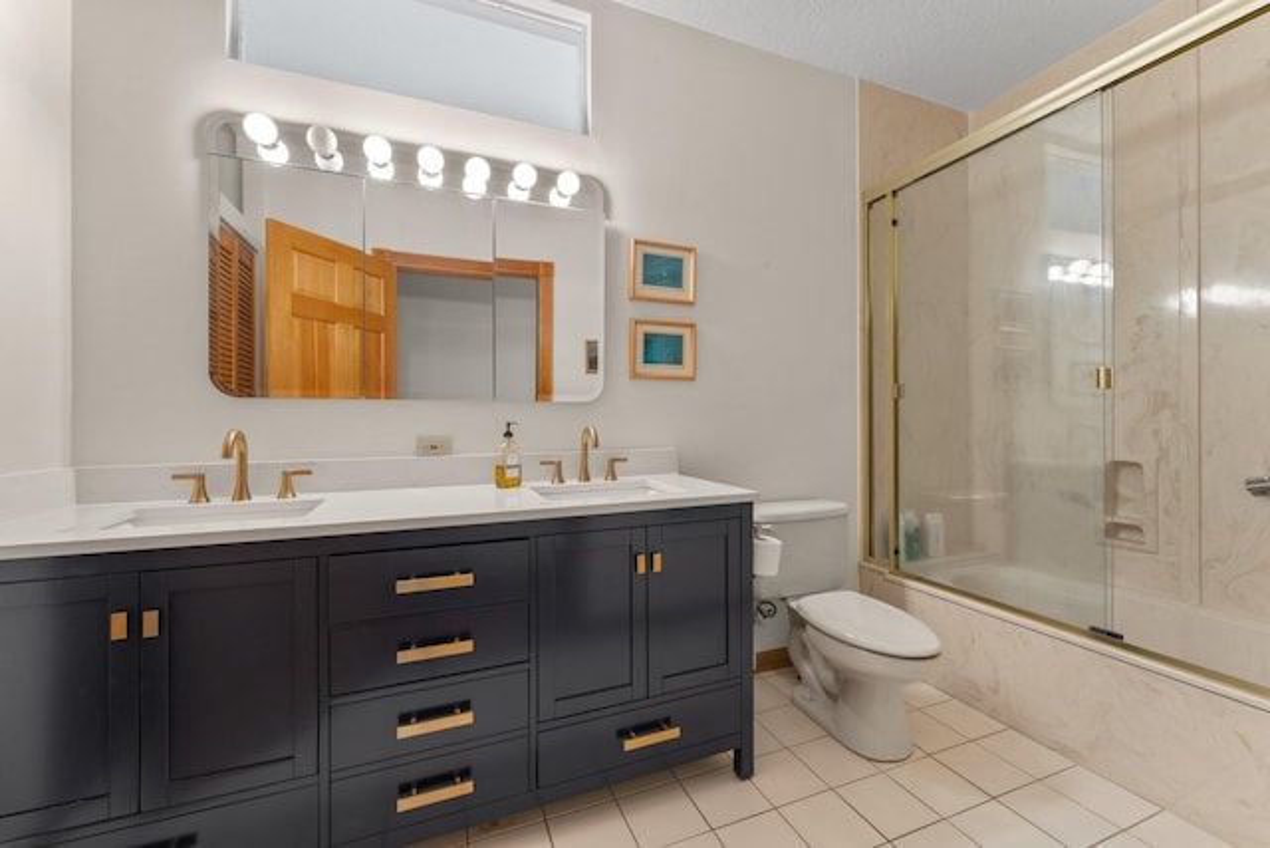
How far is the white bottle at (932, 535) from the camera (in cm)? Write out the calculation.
Edges: (933, 511), (935, 558)
Actual size ≈ 21.1 cm
Size in the image = √((935 − 933)² + (558 − 511)²) = 47 px
Focal length ≈ 540 px
Depth = focal length × actual size / size in the image = 540 × 21.1 / 47 = 242.4 cm
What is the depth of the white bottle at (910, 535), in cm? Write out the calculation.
Edges: (910, 508), (910, 562)
Actual size ≈ 24.4 cm
Size in the image = 562 − 508 = 54 px
Depth = focal length × actual size / size in the image = 540 × 24.4 / 54 = 244.0 cm
